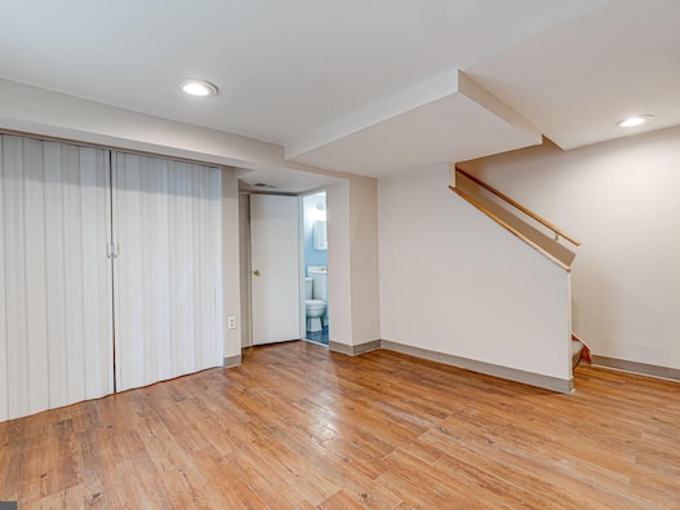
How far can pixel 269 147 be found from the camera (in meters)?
3.11

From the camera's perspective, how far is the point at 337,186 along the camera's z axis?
3945mm

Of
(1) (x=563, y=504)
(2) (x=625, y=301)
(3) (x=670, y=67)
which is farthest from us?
(2) (x=625, y=301)

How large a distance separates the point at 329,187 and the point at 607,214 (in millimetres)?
2854

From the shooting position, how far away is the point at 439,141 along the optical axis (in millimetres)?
2737

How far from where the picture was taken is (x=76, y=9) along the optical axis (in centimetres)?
142

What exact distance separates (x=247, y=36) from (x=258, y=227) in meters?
2.75

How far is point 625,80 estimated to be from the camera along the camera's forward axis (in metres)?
1.99

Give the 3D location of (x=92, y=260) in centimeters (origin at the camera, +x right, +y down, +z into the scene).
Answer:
(-200, 4, 270)

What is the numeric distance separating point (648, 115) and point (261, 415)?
3.67 metres

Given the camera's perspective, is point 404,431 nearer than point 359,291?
Yes

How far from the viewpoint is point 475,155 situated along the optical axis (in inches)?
125

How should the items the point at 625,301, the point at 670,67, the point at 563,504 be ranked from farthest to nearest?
the point at 625,301, the point at 670,67, the point at 563,504

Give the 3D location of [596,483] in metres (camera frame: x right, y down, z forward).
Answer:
(1.25, 1.11, 1.62)

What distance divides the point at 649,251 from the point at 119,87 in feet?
14.3

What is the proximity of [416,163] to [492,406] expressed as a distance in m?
2.31

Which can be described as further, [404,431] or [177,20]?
[404,431]

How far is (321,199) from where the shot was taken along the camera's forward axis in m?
6.32

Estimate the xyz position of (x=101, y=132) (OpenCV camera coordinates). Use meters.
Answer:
(-1.60, -0.82, 2.24)

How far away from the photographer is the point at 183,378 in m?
3.11

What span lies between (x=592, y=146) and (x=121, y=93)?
4035 millimetres

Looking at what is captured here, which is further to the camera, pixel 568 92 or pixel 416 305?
pixel 416 305

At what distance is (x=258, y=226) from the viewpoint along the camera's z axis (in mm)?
4201
